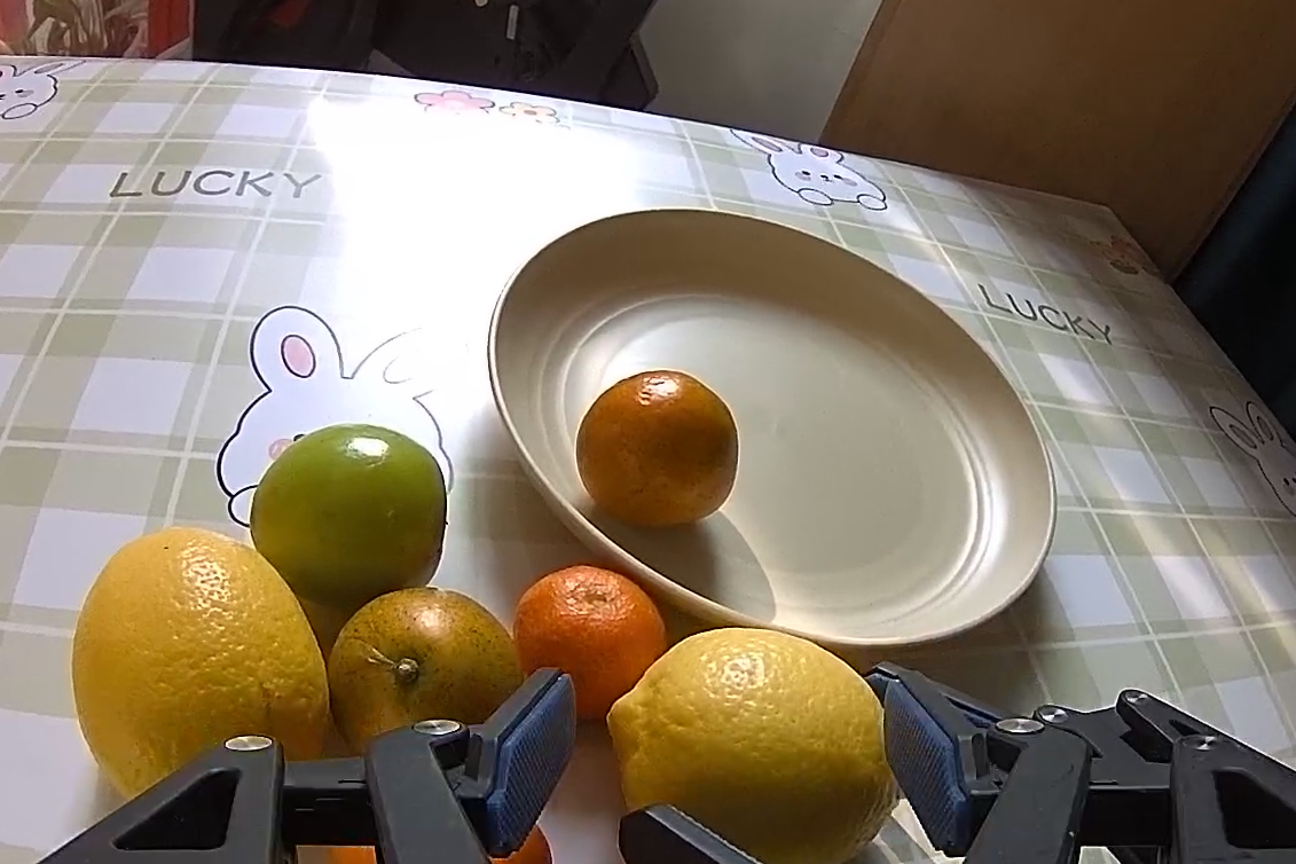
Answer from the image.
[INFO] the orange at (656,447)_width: 43 mm
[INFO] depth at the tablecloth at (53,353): 211 mm
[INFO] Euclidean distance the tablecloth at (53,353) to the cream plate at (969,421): 327 mm
